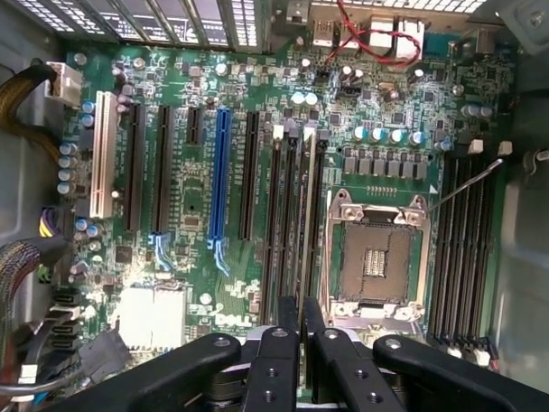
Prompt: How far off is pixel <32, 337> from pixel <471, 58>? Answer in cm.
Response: About 36.4 centimeters apart.

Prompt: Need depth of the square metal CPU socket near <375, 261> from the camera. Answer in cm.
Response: About 25.8 centimeters from the camera.

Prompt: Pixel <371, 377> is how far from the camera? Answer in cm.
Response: Roughly 8.4 centimeters.

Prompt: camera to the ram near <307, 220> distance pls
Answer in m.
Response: 0.253 meters from the camera.

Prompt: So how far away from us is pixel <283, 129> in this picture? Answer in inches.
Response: It's 9.6 inches away.

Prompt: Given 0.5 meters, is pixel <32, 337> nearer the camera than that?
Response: Yes.

